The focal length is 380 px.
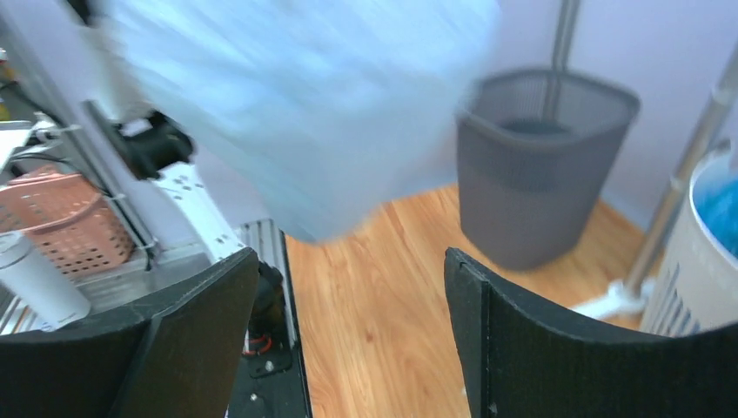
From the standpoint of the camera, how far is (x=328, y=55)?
0.164 metres

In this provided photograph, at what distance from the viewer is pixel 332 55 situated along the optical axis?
0.540 ft

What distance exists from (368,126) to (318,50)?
0.043m

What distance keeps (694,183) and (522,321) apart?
0.457 m

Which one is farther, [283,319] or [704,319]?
[283,319]

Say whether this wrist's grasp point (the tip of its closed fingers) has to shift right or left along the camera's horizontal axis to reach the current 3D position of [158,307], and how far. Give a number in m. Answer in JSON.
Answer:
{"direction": "left", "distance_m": 0.042}

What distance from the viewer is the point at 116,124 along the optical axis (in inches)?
19.83

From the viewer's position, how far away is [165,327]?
0.080 meters

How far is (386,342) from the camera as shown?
0.629m

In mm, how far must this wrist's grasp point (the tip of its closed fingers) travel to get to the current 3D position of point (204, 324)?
63

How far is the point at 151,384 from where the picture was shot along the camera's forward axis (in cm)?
7.5

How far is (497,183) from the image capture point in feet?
2.002

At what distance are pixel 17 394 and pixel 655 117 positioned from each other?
881 millimetres

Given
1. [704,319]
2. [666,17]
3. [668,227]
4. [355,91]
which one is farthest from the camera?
[666,17]

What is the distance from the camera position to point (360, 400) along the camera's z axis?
0.561 meters

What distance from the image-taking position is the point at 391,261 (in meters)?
0.771

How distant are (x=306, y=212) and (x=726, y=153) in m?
0.499

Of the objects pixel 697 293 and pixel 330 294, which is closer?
pixel 697 293

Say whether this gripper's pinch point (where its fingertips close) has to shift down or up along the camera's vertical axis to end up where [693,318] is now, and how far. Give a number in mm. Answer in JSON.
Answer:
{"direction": "down", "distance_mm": 91}

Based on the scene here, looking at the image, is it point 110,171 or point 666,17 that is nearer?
point 666,17

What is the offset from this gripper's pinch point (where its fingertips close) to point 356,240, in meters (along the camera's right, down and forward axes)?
(-0.015, 0.055, 0.681)

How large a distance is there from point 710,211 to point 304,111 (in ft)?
1.581

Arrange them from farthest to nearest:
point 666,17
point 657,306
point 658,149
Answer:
point 658,149 > point 666,17 > point 657,306

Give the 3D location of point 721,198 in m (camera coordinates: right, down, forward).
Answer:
(0.396, -0.009, 0.412)

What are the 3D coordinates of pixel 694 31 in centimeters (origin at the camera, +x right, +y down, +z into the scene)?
(52.0, -27.6, 58.6)

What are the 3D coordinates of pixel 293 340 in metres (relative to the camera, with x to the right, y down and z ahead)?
(-0.126, 0.234, 0.653)

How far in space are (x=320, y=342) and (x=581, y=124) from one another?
604mm
